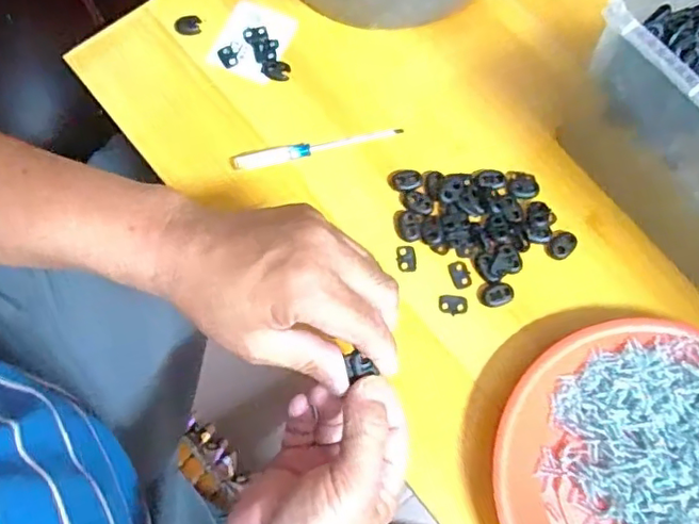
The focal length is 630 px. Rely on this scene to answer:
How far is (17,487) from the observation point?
292 millimetres

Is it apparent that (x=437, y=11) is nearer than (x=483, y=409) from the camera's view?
No

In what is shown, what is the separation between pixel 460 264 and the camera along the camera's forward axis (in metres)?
0.431

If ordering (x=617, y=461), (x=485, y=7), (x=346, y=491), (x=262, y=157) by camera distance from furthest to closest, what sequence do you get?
(x=485, y=7) → (x=262, y=157) → (x=617, y=461) → (x=346, y=491)

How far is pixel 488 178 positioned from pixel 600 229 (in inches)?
3.34

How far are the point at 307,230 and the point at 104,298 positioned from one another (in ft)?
0.832

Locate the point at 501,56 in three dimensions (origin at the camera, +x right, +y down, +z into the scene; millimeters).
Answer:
(114, -155, 482)

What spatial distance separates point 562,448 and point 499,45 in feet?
0.963

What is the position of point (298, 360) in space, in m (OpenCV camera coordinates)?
(-0.027, 0.052, 0.330)

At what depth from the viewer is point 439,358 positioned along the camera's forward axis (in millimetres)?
413

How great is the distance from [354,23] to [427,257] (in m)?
0.190

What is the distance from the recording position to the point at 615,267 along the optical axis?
1.440 feet

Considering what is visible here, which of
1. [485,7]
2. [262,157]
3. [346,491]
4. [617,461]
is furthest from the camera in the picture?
[485,7]

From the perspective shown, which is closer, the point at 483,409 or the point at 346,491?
the point at 346,491

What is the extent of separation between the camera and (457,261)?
0.431 meters

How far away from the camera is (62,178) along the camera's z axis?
0.322m

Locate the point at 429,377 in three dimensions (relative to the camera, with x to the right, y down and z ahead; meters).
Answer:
(0.052, 0.075, 0.411)

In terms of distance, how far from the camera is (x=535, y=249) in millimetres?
437

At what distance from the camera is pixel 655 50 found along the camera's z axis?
0.322 m

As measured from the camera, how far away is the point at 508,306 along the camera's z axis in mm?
424

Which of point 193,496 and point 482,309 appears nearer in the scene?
point 482,309

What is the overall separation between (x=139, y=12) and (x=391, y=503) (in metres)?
0.393

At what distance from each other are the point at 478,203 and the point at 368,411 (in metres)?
0.181
